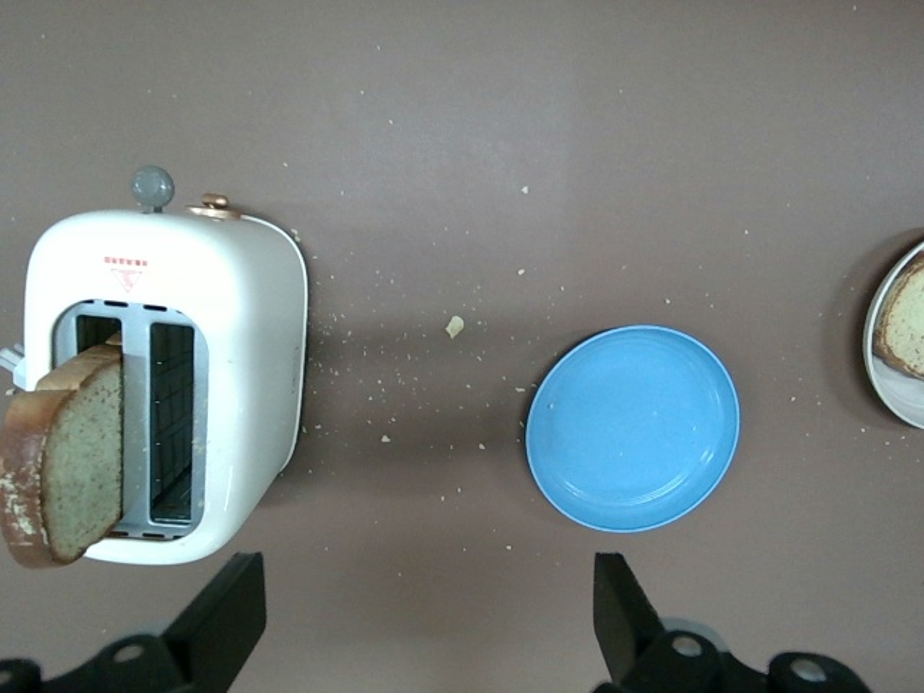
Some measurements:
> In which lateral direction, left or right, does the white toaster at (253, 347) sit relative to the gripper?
left
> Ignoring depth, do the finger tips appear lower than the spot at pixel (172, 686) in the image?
no
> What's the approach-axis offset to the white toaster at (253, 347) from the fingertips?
approx. 18.6 cm
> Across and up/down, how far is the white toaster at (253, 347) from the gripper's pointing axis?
12.2 cm left and 5.0 cm up
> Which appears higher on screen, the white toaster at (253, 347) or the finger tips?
the white toaster at (253, 347)
